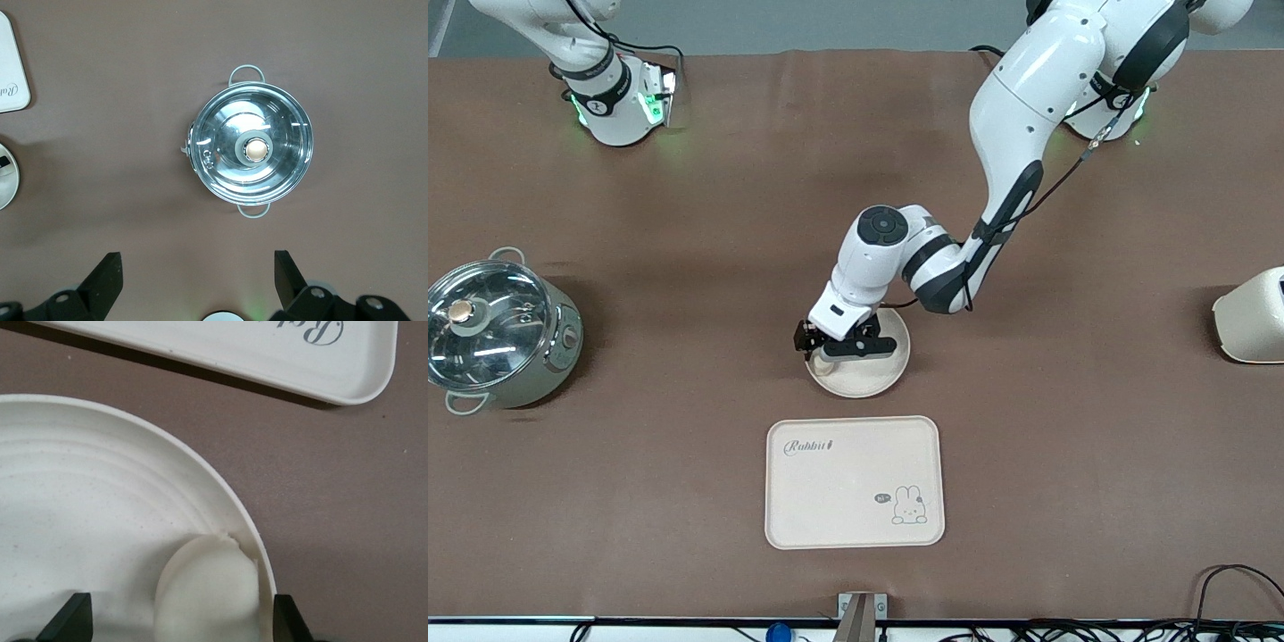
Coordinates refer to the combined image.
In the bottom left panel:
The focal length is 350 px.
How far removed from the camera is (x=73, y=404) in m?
0.131

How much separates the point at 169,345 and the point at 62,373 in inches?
2.08

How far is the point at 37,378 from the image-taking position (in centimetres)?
15.4

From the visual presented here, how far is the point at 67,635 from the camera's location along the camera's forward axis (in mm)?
123

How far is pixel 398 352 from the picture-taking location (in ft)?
0.740

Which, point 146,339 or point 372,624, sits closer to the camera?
point 146,339

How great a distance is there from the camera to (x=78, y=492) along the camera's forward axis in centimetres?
15.2

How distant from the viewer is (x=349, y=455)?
207mm

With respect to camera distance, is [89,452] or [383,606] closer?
[89,452]

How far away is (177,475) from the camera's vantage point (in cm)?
15.4

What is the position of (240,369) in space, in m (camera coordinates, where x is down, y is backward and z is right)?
(-0.057, -0.179, 0.013)

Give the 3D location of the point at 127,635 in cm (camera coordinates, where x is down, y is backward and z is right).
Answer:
(7.0, -15.6, -3.9)

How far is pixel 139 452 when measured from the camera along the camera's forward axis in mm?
150

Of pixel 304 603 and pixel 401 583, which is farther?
pixel 401 583

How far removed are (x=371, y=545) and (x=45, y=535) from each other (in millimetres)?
177

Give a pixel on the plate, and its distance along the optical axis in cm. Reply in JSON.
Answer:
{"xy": [39, 501], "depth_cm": 14.7}

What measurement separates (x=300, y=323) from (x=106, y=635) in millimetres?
192

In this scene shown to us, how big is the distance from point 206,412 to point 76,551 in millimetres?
91
